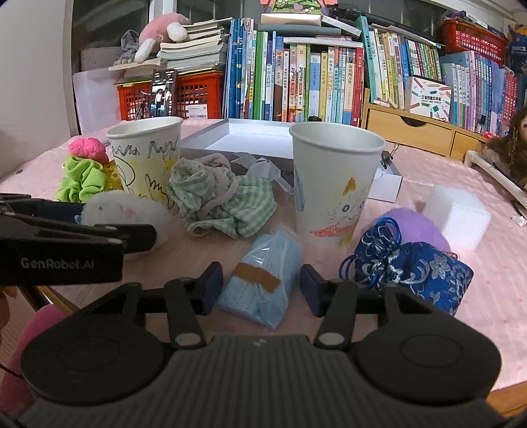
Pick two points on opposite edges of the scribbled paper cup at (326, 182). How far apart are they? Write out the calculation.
Physical span ~ 5.9 cm
Endpoints: (294, 172), (367, 196)
Span in pixels = sqrt((367 - 294)**2 + (196 - 172)**2) = 77 px
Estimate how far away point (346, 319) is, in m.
0.065
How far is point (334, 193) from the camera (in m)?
0.168
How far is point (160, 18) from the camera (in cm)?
52.1
